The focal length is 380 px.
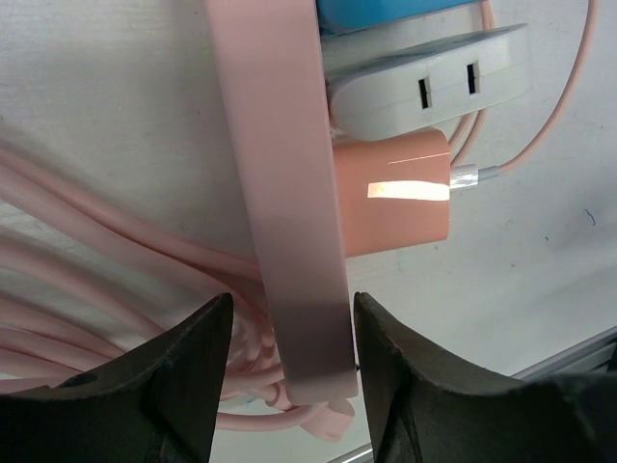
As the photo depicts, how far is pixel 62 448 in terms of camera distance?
48 mm

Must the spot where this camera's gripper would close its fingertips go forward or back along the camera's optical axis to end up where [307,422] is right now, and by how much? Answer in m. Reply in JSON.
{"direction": "forward", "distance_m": 0.033}

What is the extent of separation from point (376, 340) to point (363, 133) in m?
0.055

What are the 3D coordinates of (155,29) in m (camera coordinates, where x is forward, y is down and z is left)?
(0.120, -0.066, 0.052)

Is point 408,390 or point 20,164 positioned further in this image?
point 20,164

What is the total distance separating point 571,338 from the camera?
1.100 ft

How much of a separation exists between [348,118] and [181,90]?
6.8 centimetres

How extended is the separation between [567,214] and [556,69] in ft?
0.342

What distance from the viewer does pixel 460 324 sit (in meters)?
0.255

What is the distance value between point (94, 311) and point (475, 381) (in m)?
0.141

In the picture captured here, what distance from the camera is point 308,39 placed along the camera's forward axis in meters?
0.089

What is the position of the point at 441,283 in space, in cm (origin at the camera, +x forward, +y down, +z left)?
(22.9, 3.0, -7.7)

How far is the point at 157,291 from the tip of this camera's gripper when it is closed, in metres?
0.057

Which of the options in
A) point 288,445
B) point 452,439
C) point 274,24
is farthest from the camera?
point 288,445

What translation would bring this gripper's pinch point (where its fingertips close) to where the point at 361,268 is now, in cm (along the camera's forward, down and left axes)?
(4.9, -0.7, -3.2)

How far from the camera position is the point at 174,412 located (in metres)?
0.078

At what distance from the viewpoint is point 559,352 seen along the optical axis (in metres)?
0.335

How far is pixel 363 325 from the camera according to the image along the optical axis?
12.0 centimetres

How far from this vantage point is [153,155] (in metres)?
0.135

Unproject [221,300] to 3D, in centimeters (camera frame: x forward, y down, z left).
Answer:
(13.1, 2.3, 3.3)

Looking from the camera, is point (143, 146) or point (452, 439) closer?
point (452, 439)

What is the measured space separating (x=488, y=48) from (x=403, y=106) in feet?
0.081

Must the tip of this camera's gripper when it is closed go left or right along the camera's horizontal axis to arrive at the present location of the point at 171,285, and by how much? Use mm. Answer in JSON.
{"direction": "left", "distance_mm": 52}

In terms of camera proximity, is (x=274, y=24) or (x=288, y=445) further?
(x=288, y=445)

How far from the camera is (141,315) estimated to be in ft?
0.509

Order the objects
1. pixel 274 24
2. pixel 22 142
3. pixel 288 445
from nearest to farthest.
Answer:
pixel 274 24 → pixel 22 142 → pixel 288 445

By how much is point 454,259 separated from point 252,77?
176 millimetres
